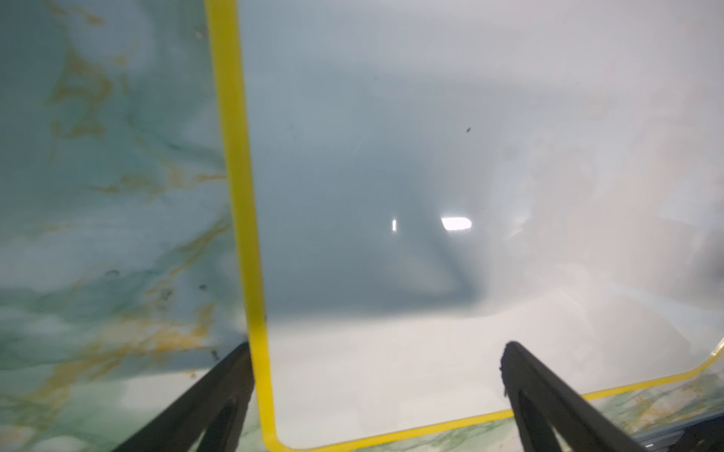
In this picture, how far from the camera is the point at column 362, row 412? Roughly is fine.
12 centimeters

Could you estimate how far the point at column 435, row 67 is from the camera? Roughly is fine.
6 centimeters

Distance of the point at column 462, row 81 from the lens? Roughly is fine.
7 centimeters

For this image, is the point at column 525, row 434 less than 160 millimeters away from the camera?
yep

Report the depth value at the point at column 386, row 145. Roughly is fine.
7 centimeters

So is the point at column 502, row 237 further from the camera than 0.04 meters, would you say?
yep

